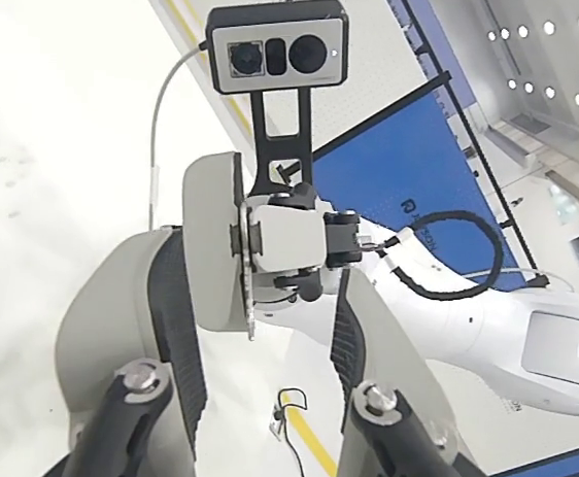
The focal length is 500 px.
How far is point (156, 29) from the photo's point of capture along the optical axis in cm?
66.2

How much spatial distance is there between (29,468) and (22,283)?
108 millimetres

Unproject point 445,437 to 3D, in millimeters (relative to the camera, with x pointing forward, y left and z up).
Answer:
(84, -28, -35)

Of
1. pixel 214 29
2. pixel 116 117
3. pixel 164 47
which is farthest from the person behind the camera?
pixel 164 47

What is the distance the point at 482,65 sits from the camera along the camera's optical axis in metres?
7.048

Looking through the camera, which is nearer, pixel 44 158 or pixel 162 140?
pixel 44 158

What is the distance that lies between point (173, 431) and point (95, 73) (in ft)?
1.509

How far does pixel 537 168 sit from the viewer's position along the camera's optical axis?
683.8 centimetres

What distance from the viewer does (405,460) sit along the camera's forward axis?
0.251 feet

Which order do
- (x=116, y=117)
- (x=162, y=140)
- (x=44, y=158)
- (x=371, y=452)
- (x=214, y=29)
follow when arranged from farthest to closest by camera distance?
(x=162, y=140) → (x=116, y=117) → (x=44, y=158) → (x=214, y=29) → (x=371, y=452)

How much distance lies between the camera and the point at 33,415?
0.257 meters

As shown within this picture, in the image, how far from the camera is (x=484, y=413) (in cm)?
392.6

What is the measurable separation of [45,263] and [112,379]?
0.254 metres

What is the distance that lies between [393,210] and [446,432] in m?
3.016

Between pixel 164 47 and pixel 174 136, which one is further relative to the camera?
pixel 164 47

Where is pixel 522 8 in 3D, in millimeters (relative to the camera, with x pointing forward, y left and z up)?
(6761, -3091, 3038)

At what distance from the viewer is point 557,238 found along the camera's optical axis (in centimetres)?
649.8

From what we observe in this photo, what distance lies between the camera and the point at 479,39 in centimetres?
696.4

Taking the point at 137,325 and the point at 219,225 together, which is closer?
the point at 137,325

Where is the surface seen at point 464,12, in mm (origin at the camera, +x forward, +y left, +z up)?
(6896, -2351, 3032)

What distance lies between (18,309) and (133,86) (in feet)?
1.060

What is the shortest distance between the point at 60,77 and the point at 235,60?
24.9 cm

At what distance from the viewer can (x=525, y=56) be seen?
272.67 inches
